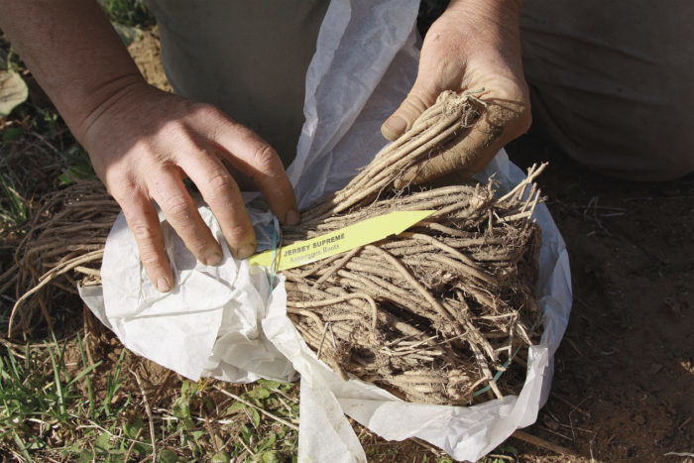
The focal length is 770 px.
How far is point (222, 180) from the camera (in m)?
0.59
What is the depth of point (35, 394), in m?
0.67
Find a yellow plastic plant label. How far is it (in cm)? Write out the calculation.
Pixel: (340, 240)
Opposite edges: (251, 264), (433, 212)
Span in the image = sqrt((433 - 251)**2 + (264 - 212)**2) = 189 px
Physical span ~ 14.5 cm
Distance = focal length * physical span / span in the image = 770 * 14.5 / 189 = 59.1 cm
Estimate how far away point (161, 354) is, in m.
0.62
